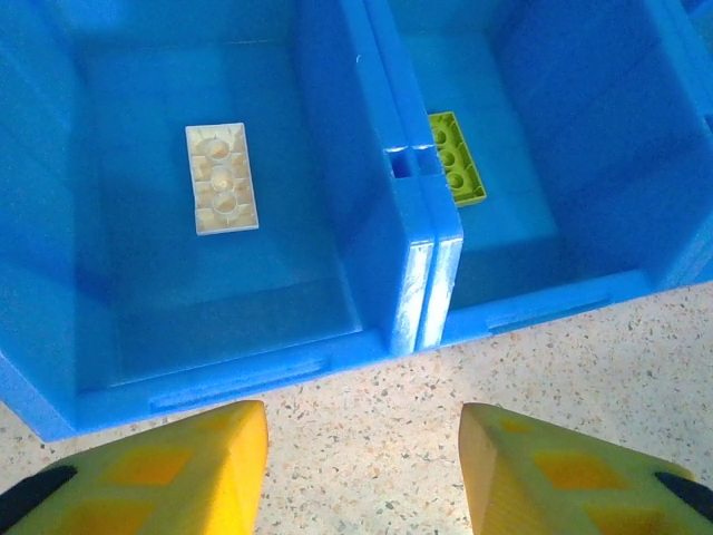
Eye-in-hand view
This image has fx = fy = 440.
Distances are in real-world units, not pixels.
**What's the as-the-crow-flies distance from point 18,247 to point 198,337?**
10.0 cm.

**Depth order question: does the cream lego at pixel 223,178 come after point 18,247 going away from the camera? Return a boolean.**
True

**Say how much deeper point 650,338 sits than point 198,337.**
5.4 cm.

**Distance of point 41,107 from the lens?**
19.4 cm.

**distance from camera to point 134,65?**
26.7 cm.

